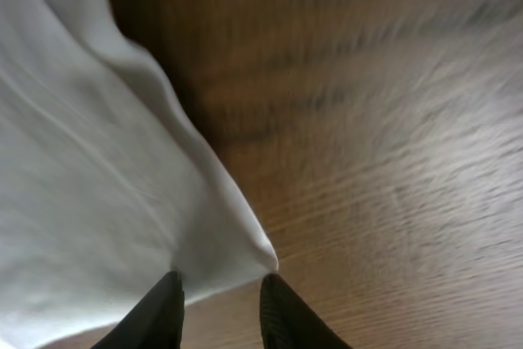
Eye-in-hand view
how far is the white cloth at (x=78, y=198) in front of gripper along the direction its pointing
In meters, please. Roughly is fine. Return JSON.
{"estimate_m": 0.01}
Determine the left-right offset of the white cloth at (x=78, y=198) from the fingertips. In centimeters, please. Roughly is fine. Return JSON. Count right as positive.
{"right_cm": -4}
